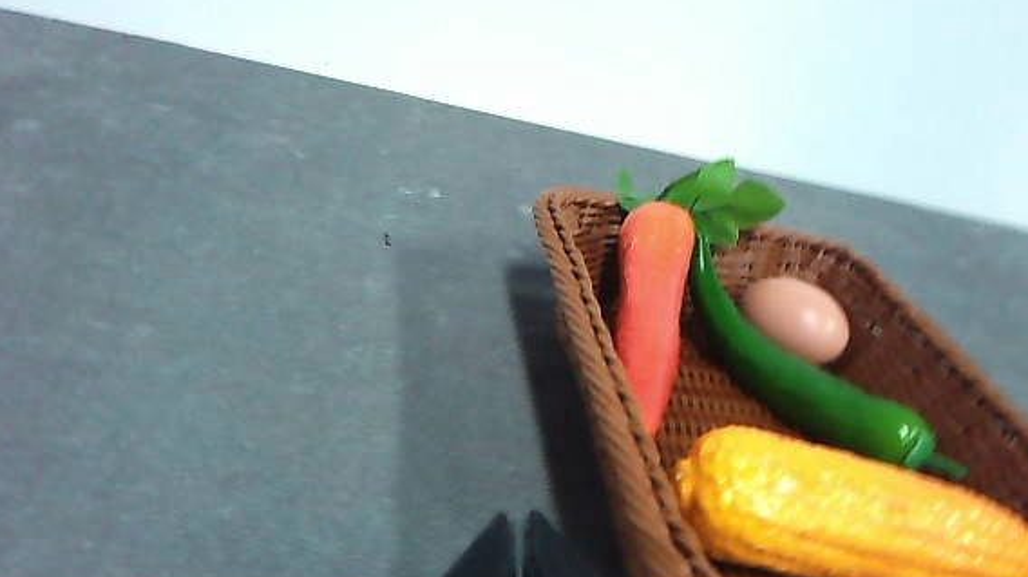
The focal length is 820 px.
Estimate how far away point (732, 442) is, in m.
0.285
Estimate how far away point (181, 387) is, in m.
0.321
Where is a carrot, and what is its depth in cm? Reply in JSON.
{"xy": [652, 310], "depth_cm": 36.8}
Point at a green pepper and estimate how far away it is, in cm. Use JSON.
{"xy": [806, 393], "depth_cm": 37.5}
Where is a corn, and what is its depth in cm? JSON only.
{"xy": [860, 520], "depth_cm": 27.8}
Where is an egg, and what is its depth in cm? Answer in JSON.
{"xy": [797, 319], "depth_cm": 42.0}
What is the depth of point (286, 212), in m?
0.467
